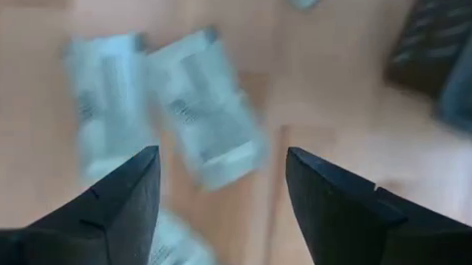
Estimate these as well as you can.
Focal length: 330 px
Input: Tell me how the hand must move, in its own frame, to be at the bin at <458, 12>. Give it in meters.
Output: right: 0.069, up: 0.047, forward: 0.007
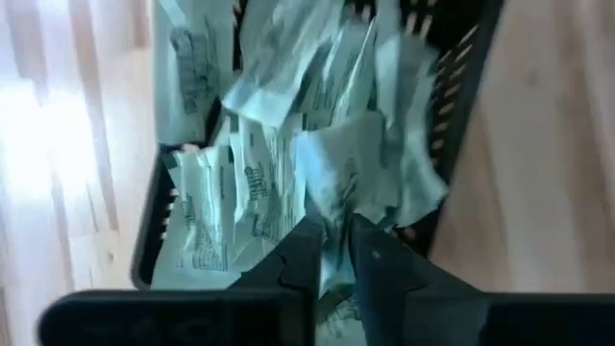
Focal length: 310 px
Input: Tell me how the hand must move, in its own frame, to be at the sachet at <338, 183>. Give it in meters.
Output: left: 0.000, up: 0.017, forward: 0.001
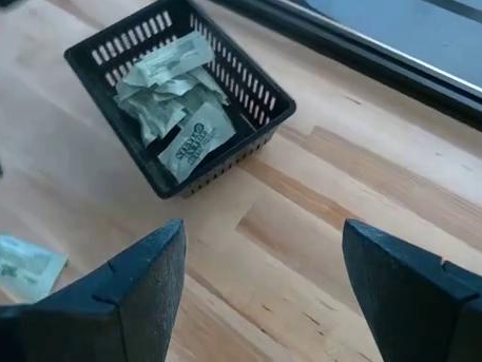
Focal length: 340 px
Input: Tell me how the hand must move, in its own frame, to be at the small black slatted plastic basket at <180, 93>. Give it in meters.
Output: left: 0.056, up: 0.018, forward: 0.186
